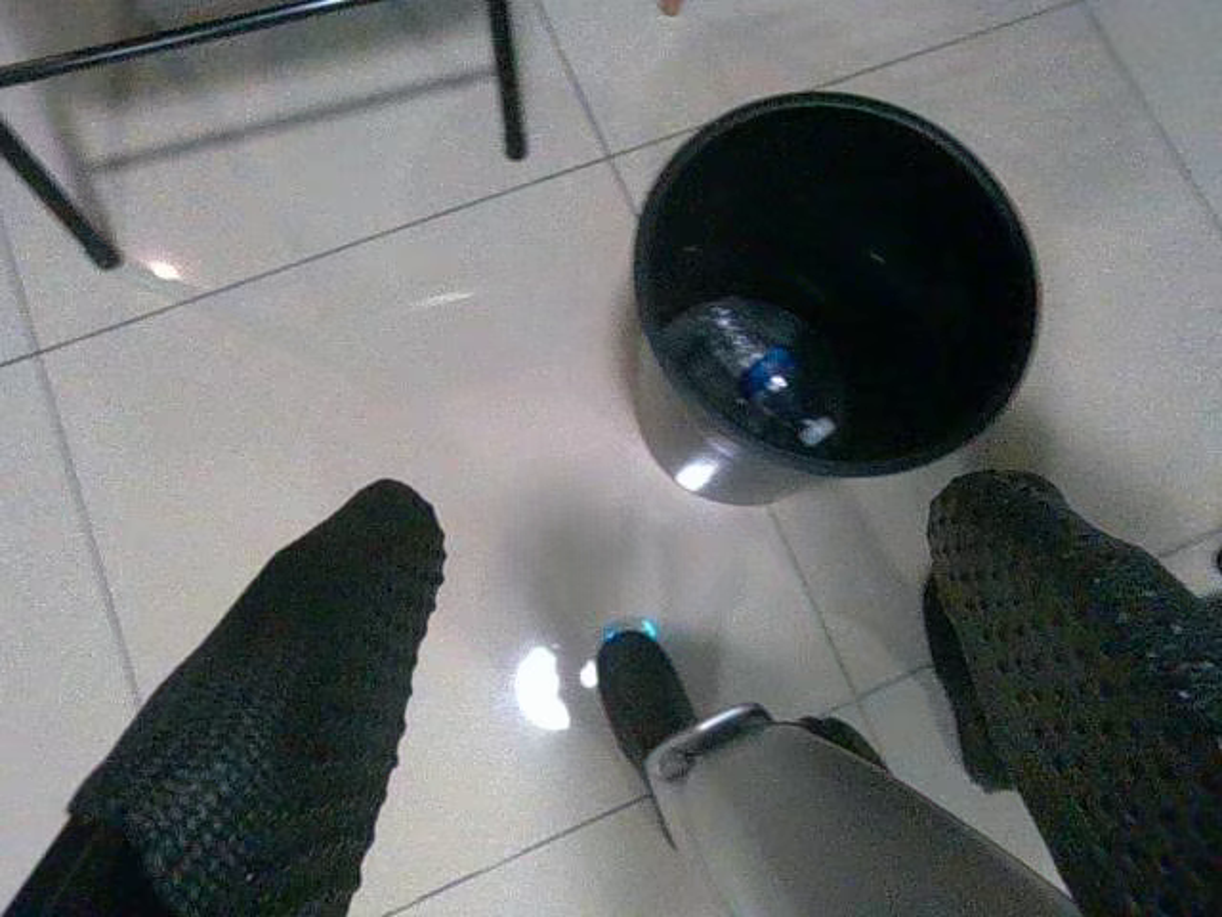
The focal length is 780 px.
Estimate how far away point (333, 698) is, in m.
0.068
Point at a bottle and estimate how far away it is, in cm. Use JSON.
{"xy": [753, 358], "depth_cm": 69.4}
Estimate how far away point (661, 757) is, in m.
0.337
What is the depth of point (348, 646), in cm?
7.1
